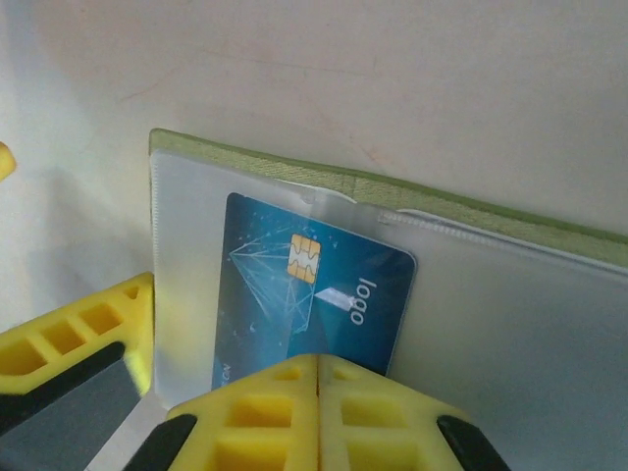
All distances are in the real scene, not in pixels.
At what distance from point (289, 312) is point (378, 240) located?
0.117ft

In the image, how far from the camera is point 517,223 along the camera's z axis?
0.258 feet

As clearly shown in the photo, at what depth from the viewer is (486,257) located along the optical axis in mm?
84

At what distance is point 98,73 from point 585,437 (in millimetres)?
202

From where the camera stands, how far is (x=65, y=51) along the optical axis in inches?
6.92

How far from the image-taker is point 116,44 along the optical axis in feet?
0.494

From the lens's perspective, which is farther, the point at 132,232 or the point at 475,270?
the point at 132,232

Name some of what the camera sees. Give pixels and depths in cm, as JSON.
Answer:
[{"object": "olive-green fabric card holder", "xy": [294, 175], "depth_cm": 10.6}]

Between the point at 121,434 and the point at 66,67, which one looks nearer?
the point at 66,67

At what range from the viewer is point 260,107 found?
4.47 inches

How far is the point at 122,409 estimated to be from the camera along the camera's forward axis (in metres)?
0.124

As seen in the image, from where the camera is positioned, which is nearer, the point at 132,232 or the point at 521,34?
the point at 521,34

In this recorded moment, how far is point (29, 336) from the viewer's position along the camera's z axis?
102 millimetres

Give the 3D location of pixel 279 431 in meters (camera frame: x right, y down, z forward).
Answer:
(-0.005, 0.031, 0.061)

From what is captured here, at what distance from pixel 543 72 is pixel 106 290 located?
0.132m

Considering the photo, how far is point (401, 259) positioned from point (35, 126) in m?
0.219

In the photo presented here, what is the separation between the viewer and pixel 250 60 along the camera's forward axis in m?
0.112

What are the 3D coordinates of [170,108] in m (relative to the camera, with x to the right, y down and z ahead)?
(-0.051, -0.046, 0.138)
